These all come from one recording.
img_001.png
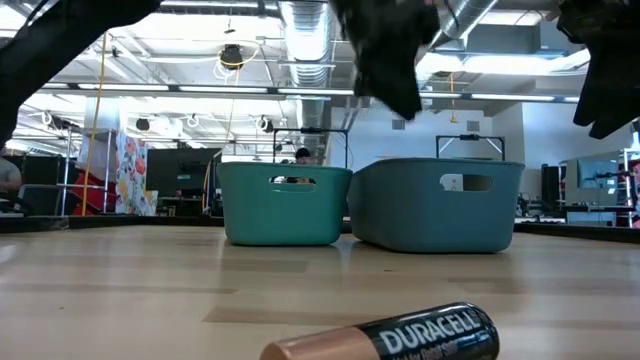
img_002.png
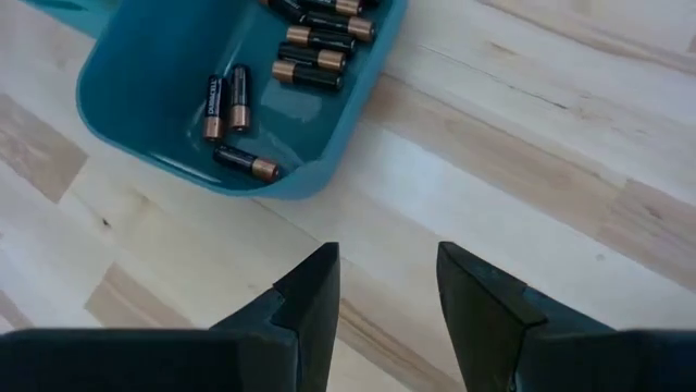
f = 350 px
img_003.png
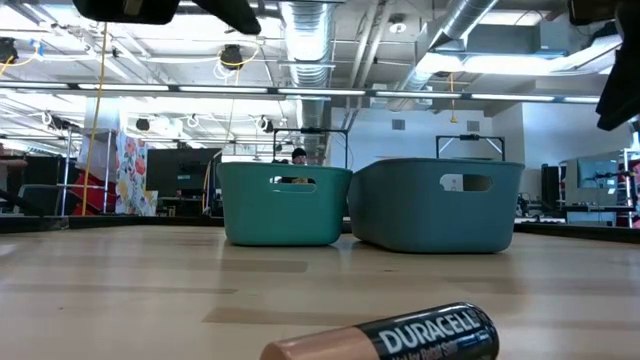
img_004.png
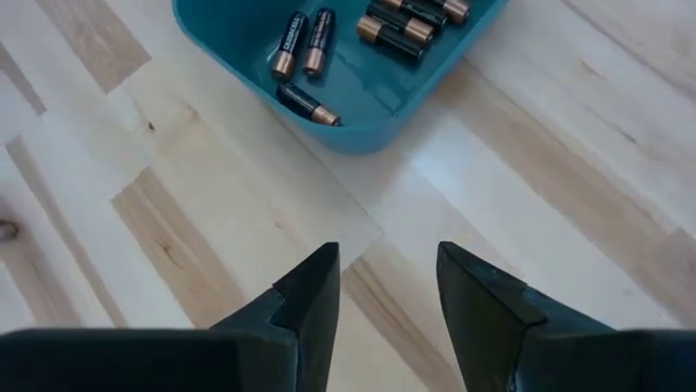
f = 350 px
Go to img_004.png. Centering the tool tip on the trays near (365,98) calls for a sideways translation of 3mm left.
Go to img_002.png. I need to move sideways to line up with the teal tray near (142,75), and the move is 146mm left.
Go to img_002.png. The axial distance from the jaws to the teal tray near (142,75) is 141mm.
